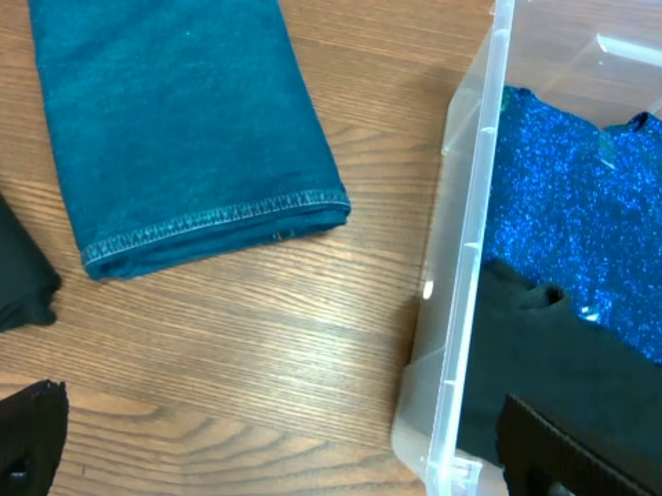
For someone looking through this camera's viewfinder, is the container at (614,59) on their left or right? Right.
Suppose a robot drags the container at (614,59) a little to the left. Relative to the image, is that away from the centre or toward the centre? Toward the centre.
